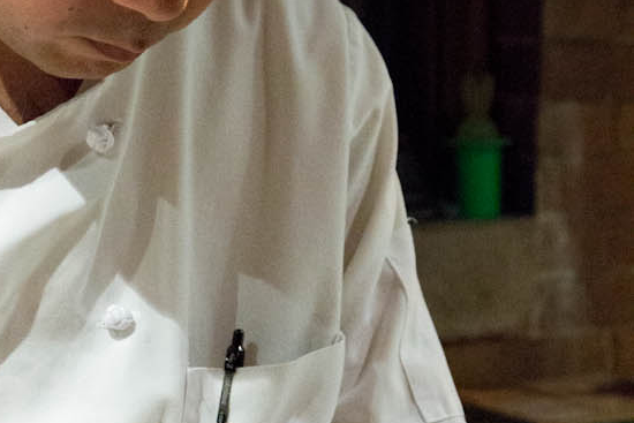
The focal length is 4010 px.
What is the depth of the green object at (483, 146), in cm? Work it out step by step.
Edge pixels: (479, 73), (479, 220)
Physical size ≈ 14.6 cm
Size in the image = 220 − 73 = 147 px
Distance = focal length × physical size ÷ size in the image = 4010 × 14.6 ÷ 147 = 398.3 cm
